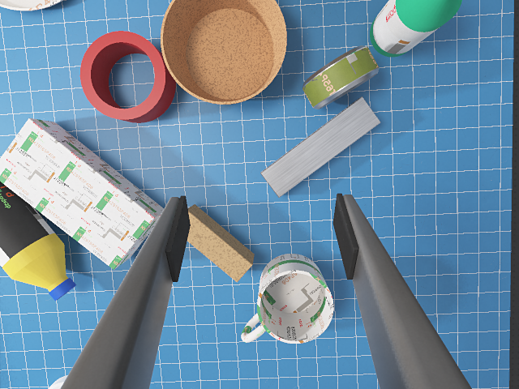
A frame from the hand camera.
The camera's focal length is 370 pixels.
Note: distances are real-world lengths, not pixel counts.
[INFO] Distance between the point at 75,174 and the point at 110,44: 16 centimetres
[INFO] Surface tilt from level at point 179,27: 78°
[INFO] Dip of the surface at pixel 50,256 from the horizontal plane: 65°
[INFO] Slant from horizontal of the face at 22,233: 44°
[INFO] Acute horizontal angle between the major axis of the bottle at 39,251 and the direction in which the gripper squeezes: 53°
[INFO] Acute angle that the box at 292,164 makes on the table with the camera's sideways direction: 37°
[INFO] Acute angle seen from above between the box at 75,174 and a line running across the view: 39°
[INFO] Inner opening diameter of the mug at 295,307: 8 centimetres
